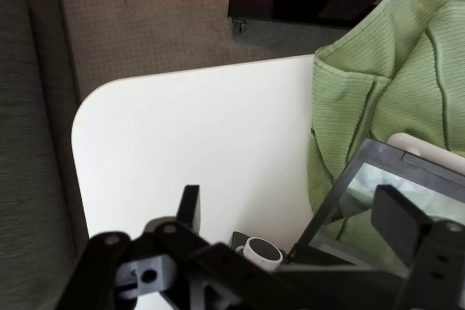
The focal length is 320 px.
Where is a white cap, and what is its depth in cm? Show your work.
Position in the image: (261, 251)
Edges: (246, 242), (280, 264)
Apparent size = √((280 - 246)² + (264 - 242)²) = 40 px
Real size ≈ 4.1 cm
Depth = focal length × real size / apparent size = 320 × 4.1 / 40 = 32.8 cm
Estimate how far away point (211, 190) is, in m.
0.409
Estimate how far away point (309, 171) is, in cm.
39.0
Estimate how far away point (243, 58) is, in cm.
109.8
